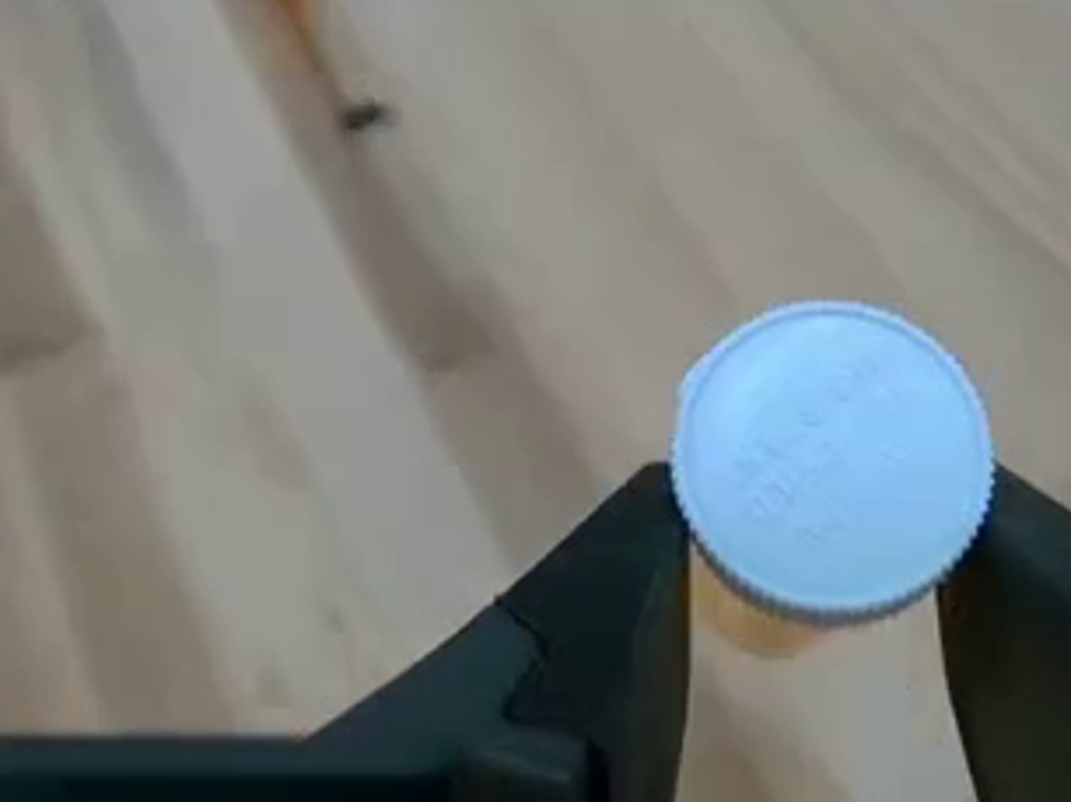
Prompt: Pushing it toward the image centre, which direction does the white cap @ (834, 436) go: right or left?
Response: left

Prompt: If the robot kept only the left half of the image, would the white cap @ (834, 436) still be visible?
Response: no

